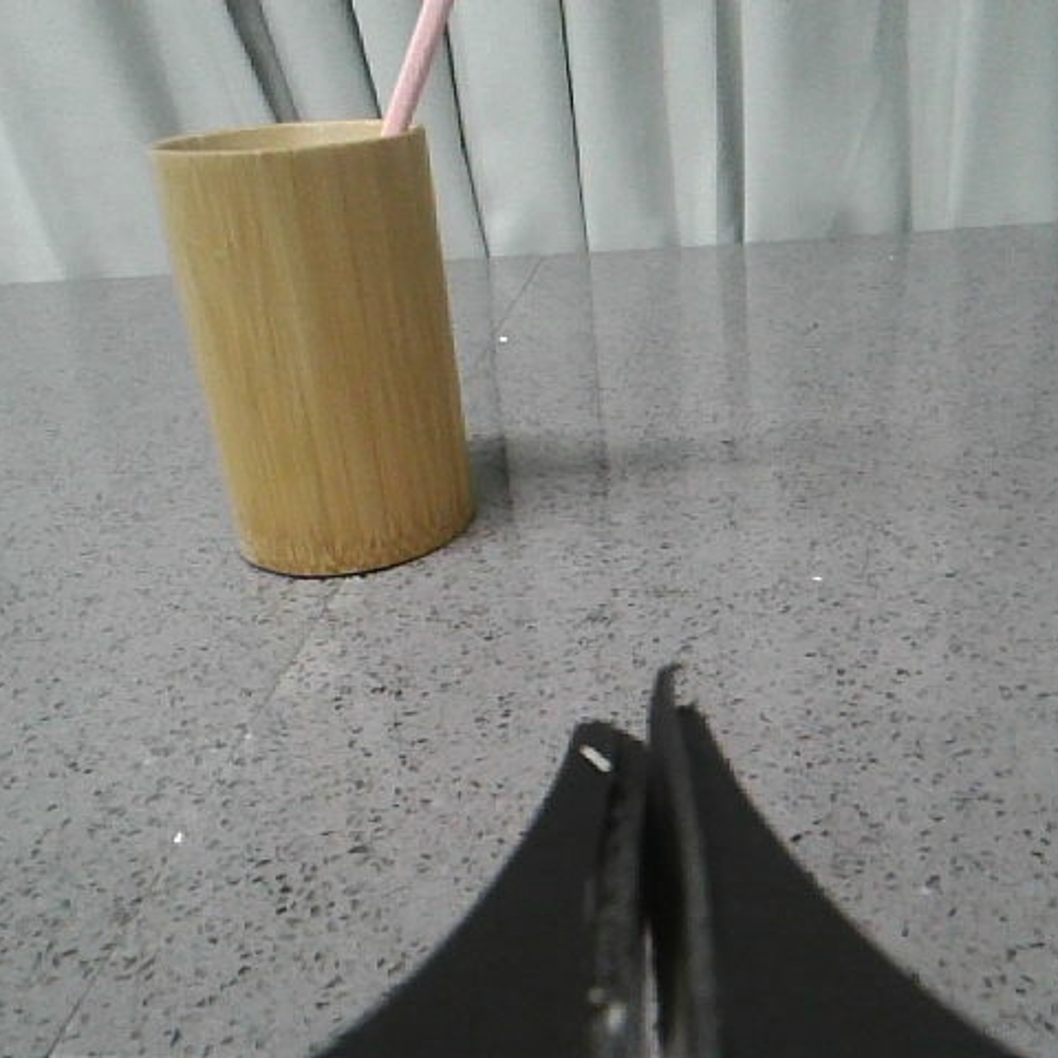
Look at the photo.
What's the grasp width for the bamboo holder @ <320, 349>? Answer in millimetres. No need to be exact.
I'd put it at 76 mm.
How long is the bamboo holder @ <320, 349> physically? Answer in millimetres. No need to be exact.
It measures roughly 149 mm.
